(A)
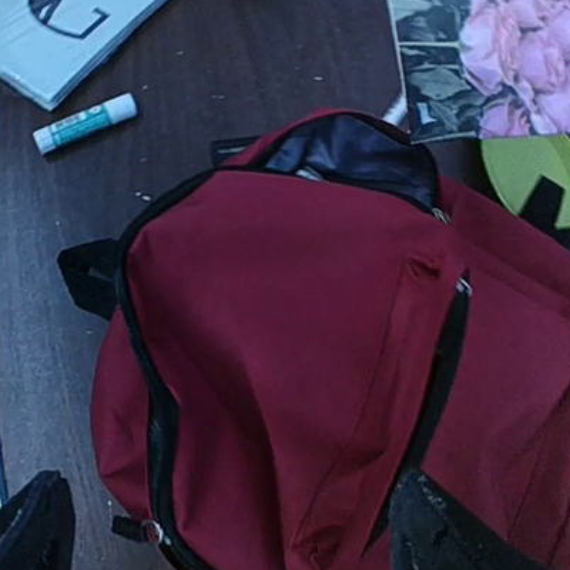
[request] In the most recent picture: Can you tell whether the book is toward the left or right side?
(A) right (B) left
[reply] (B) left
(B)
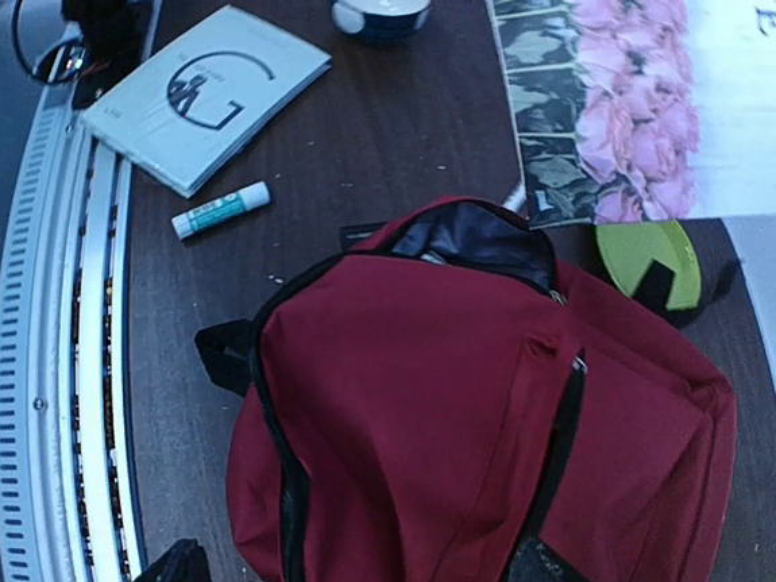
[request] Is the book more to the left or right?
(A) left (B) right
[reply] (A) left
